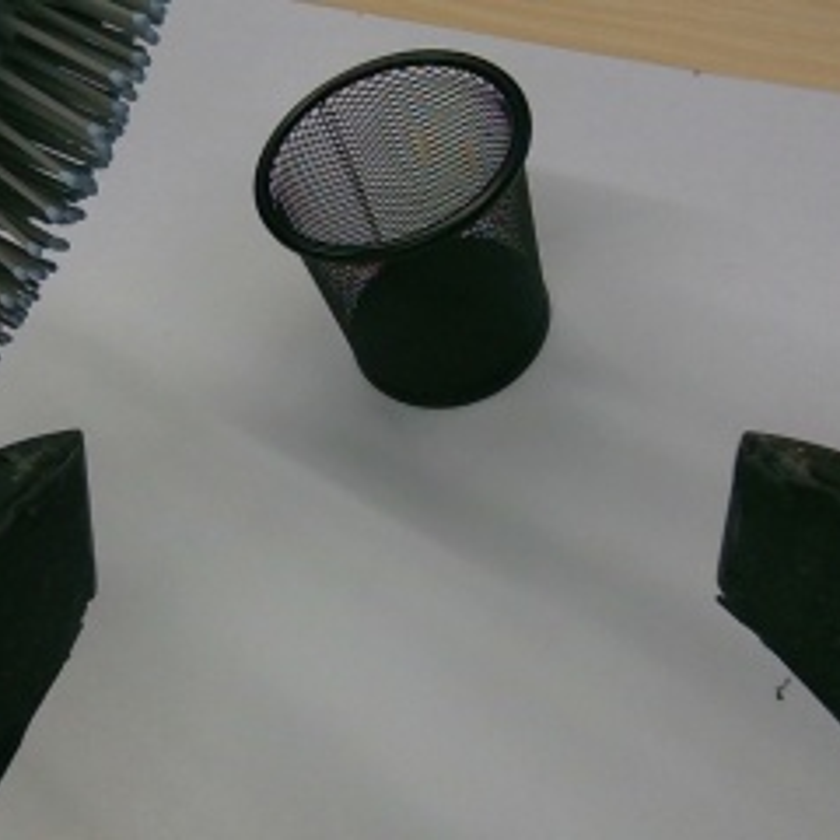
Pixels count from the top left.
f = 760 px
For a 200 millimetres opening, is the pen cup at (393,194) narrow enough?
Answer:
Yes
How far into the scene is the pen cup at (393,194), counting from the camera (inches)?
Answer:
About 11.4 inches from the camera.
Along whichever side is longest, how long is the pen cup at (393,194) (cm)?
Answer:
It measures roughly 12.5 centimetres.
